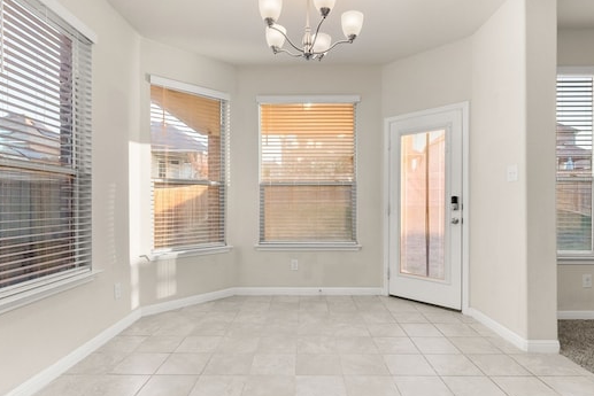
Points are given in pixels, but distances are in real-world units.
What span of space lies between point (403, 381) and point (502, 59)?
8.43ft

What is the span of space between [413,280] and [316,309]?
1.12m

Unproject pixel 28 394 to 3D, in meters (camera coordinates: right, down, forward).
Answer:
(-1.48, 1.08, 1.99)

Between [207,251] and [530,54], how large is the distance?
3336 millimetres

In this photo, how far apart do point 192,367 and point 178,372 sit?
0.09m

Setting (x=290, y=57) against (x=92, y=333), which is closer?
(x=92, y=333)

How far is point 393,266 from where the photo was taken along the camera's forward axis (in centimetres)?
412

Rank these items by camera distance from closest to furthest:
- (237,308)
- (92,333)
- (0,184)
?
(0,184) → (92,333) → (237,308)

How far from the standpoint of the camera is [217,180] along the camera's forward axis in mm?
4061

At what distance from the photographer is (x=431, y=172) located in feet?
12.6

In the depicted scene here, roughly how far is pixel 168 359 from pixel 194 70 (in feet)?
9.22

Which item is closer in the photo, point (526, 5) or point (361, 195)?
point (526, 5)

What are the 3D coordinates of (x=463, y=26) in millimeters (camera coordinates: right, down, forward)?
(1502, -1540, 3338)

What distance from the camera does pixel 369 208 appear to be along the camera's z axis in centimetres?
424

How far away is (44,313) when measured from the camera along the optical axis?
7.10 feet

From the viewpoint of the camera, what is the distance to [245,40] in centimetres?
358

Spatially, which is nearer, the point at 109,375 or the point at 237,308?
the point at 109,375

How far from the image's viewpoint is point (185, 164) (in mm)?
3776

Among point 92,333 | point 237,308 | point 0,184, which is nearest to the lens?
point 0,184

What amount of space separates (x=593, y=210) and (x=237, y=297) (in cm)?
364

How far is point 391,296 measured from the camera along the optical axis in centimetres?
413

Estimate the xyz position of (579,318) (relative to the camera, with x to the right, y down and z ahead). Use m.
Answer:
(2.61, 1.12, 3.36)

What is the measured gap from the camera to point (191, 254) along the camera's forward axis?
3771 millimetres
